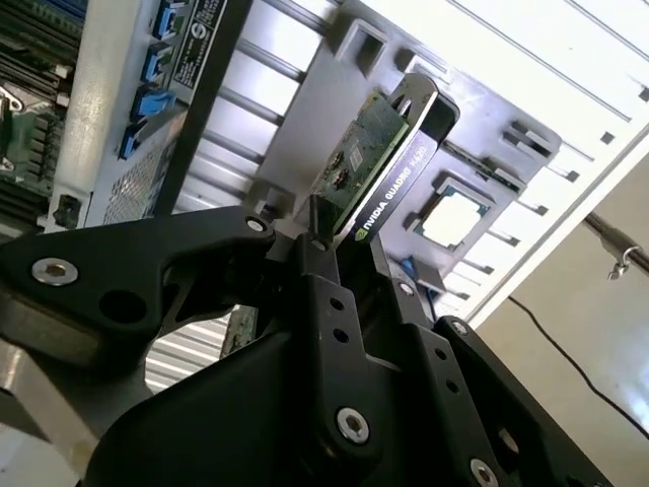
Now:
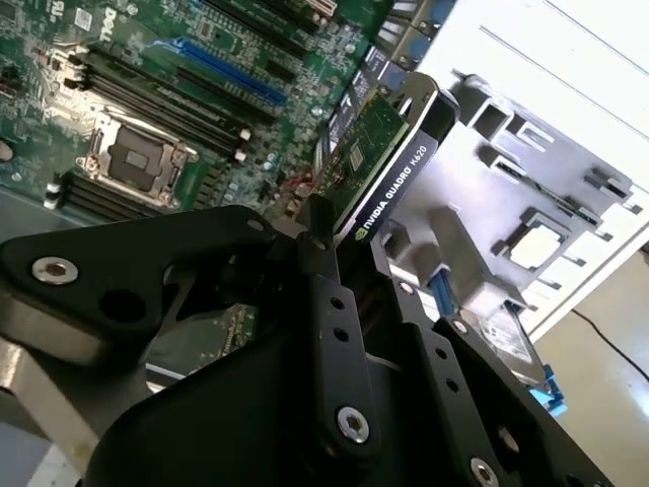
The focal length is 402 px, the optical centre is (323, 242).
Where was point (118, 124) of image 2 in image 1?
out of view
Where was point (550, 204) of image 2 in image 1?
[465, 167]
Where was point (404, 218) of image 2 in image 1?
[293, 185]
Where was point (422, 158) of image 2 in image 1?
moved
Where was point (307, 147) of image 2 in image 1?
hidden
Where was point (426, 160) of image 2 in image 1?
moved
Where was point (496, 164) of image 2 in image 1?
hidden
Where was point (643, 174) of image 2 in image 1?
[576, 130]
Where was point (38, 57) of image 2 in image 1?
out of view
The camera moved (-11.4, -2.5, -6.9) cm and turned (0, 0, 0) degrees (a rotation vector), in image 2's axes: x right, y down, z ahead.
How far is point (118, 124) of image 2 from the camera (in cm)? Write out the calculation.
Same point in image 1: out of view, so can't triangulate
Depth ≈ 35.7 cm
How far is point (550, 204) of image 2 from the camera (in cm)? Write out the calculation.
Same point in image 1: (465, 167)
Lens distortion: small
With the camera's turn undone = (465, 167) rotated by (0, 0, 0) degrees = (465, 167)
Disparity in x = 465 - 550 = -85 px
Pixels from centre = 465 - 323 = 142 px
Depth = (focal length · move right - pixels from centre · move ahead) / disparity = (402 · (-11.4) - 142 · (-6.9)) / (-85) = (-4582.8 - (-979.8)) / (-85) = -3603 / (-85) = 42.4 cm
